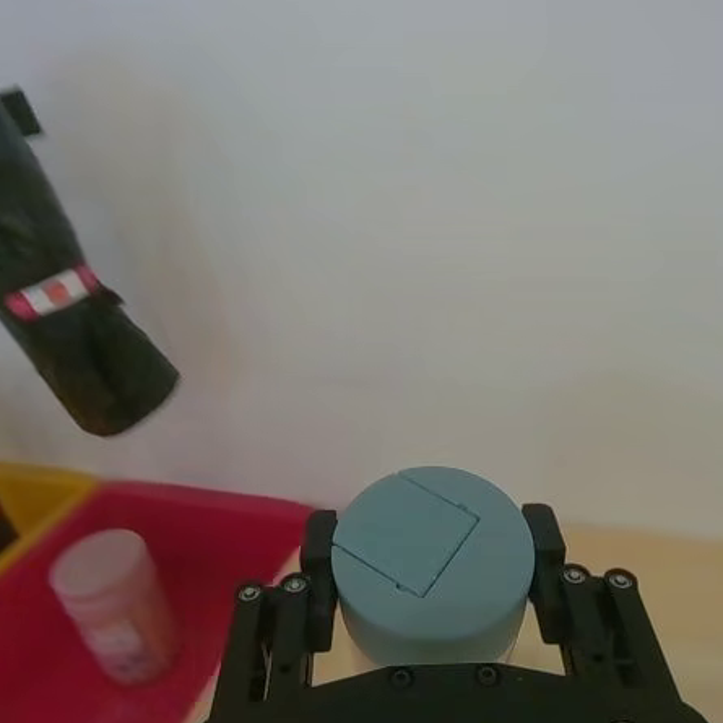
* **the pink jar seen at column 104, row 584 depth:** 33.8 cm.
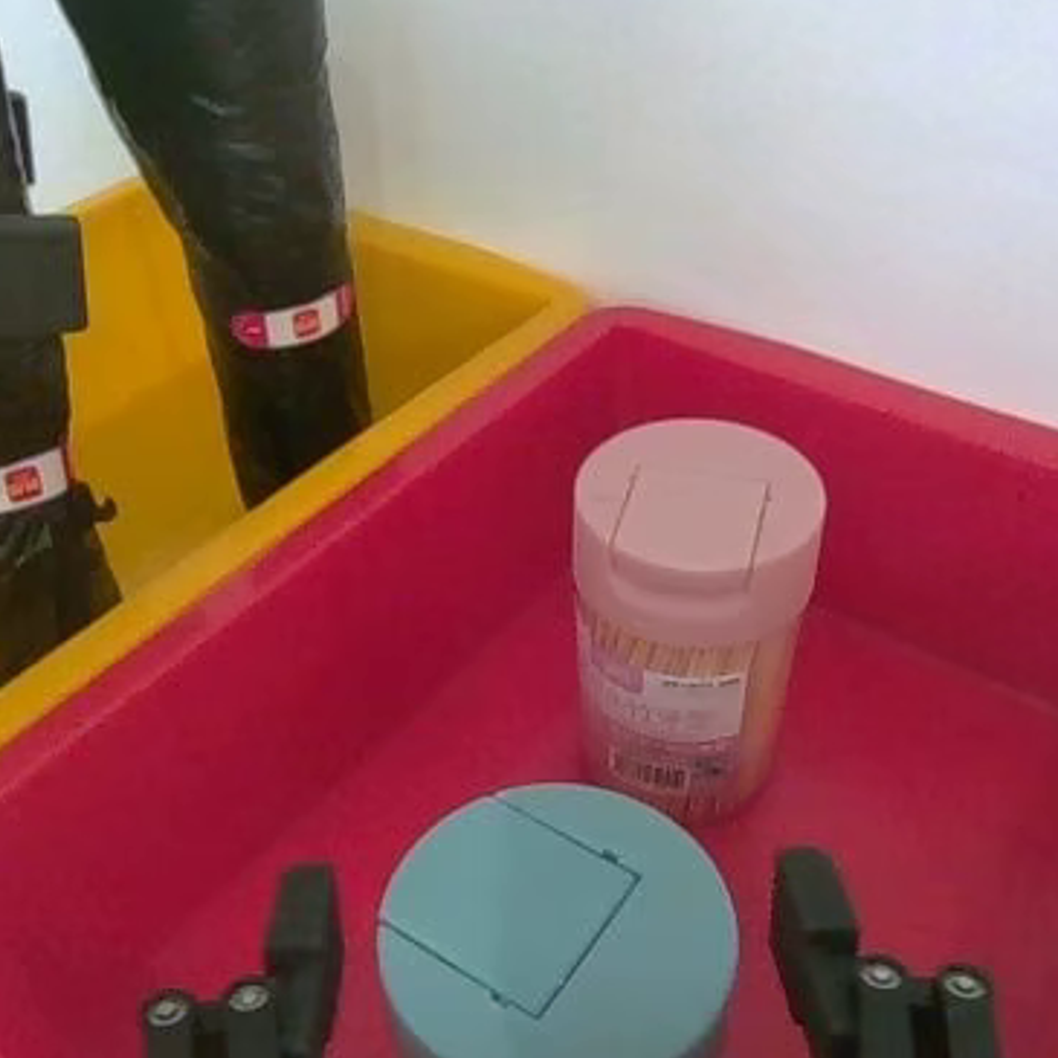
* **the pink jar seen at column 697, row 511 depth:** 22.1 cm.
